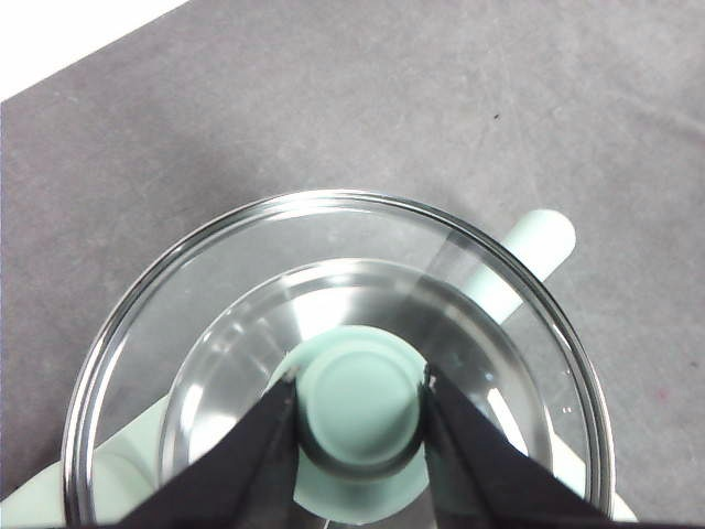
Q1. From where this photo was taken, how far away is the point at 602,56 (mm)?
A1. ~482 millimetres

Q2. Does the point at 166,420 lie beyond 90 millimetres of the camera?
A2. Yes

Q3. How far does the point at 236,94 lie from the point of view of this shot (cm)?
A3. ~44.0 centimetres

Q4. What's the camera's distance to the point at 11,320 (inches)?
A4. ~13.9 inches

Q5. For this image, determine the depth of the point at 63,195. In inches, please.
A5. ~15.4 inches

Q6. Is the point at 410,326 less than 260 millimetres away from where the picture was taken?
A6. Yes

